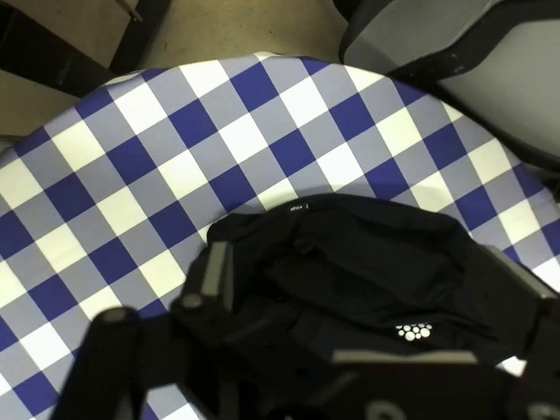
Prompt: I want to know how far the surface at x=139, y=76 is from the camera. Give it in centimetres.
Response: 46.5 centimetres.

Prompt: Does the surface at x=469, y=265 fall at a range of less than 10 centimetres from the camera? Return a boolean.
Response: False

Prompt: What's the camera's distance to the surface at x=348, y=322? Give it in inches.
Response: 17.0 inches.

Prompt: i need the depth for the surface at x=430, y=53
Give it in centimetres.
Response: 47.3 centimetres.

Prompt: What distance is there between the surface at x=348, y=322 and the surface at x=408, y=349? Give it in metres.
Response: 0.063 metres.

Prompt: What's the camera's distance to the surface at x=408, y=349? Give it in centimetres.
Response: 42.6 centimetres.

